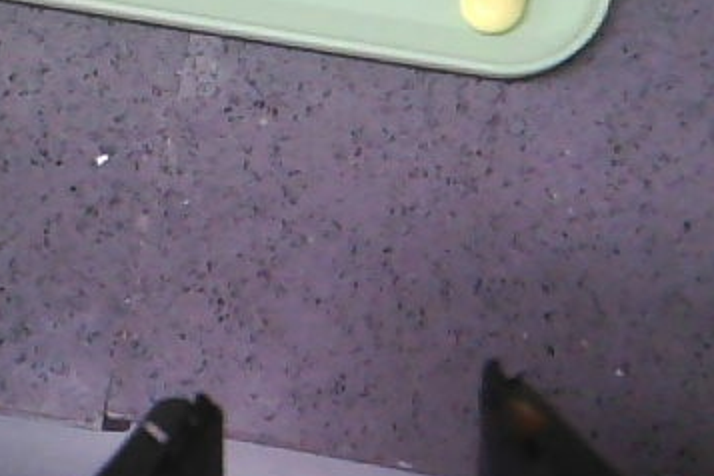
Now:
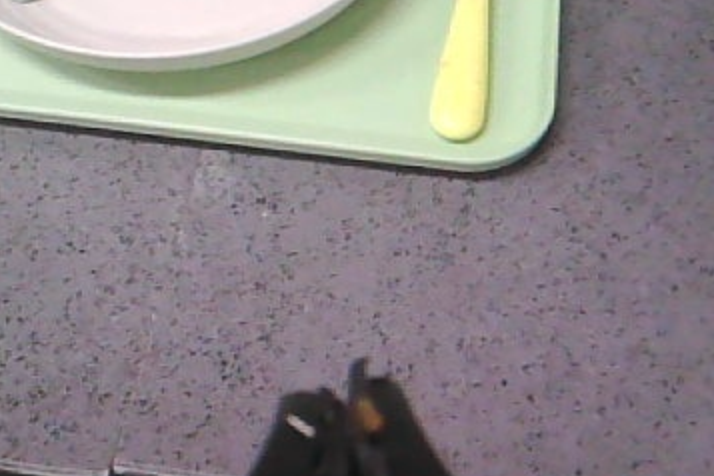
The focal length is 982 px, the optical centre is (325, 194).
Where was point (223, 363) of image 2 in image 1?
[219, 301]
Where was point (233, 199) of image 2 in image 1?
[226, 100]
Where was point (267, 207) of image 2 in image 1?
[265, 112]
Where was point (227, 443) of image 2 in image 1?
[225, 391]
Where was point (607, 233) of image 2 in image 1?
[655, 154]
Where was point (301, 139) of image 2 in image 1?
[305, 32]
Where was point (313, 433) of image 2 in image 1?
on the gripper
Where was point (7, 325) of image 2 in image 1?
out of view
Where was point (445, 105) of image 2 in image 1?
out of view
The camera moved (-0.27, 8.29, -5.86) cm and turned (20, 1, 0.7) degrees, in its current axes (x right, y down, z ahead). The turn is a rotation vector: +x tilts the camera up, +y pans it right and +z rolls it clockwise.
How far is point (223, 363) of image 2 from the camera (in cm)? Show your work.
Same point in image 1: (219, 301)
Lens distortion: small
Corrected for the turn = (219, 301) rotated by (-20, -1, -0.7) degrees = (193, 680)
Disparity in y = 680 - 363 = 317 px
Pixels from centre = 680 - 194 = 486 px
Depth = (focal length · move down - pixels from centre · move ahead) / disparity = (982 · 8.29 - 486 · (-5.86)) / 317 = (8140.78 - (-2847.96)) / 317 = 10988.74 / 317 = 34.7 cm
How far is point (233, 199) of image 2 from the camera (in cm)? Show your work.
Same point in image 1: (226, 100)
Lens distortion: small
Corrected for the turn = (226, 100) rotated by (-20, -1, -0.7) degrees = (206, 450)
Disparity in y = 450 - 199 = 251 px
Pixels from centre = 450 - 194 = 256 px
Depth = (focal length · move down - pixels from centre · move ahead) / disparity = (982 · 8.29 - 256 · (-5.86)) / 251 = (8140.78 - (-1500.16)) / 251 = 9640.94 / 251 = 38.4 cm
